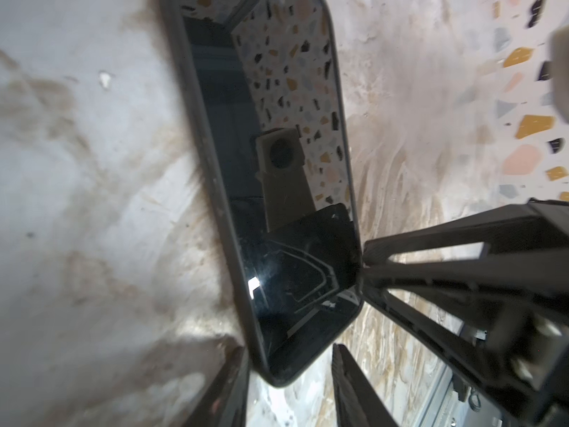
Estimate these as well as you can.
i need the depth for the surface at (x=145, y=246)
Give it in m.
The camera is 0.074 m from the surface at (x=145, y=246).
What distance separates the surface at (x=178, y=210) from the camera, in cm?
8.1 cm, roughly.
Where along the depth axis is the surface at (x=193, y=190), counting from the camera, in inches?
Roughly 3.3 in from the viewpoint.
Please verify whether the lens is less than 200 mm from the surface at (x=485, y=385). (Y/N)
Y
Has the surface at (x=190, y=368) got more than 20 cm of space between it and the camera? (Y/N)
N
